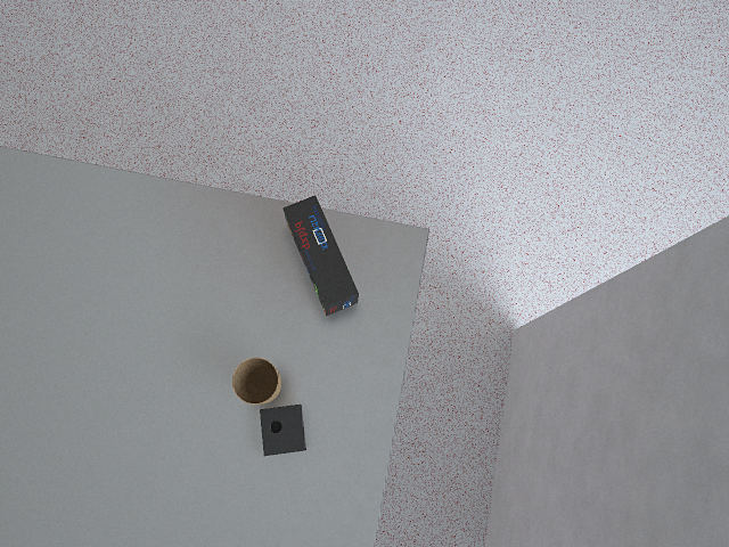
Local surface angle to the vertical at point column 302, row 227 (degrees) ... 90 deg
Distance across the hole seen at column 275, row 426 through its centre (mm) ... 18 millimeters
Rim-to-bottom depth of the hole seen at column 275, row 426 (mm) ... 13 millimeters
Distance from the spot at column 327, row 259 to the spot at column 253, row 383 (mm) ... 220 millimeters
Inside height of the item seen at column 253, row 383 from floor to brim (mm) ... 90 millimeters
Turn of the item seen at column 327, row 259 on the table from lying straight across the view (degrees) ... 67 deg
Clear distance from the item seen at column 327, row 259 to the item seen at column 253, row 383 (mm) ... 110 millimeters
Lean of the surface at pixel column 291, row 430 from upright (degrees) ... 90 deg
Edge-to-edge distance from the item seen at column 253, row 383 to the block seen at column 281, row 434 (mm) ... 7 millimeters
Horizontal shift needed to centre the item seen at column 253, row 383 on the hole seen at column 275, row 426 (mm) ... 66 millimeters
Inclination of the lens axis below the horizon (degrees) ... 77 deg
